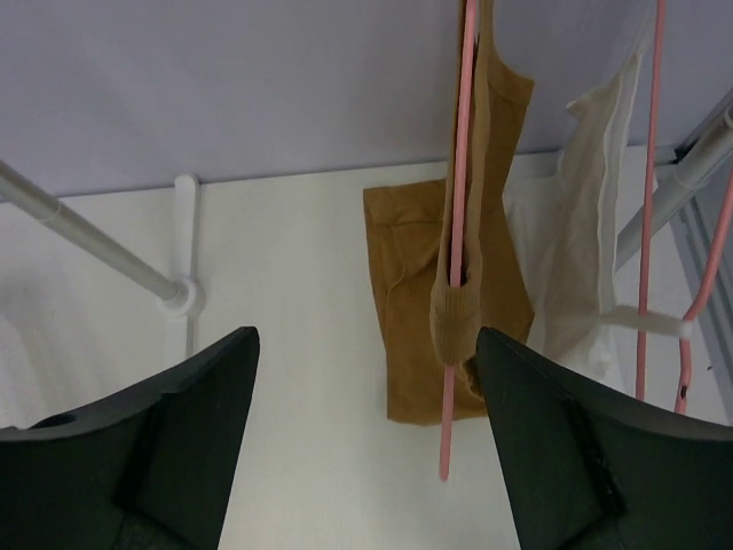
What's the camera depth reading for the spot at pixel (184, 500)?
0.092 m
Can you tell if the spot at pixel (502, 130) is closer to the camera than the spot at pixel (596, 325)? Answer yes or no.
no
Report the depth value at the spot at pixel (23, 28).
0.408 m
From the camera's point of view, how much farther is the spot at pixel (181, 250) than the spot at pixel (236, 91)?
0.115 m
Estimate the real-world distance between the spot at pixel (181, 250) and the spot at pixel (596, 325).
0.515 m
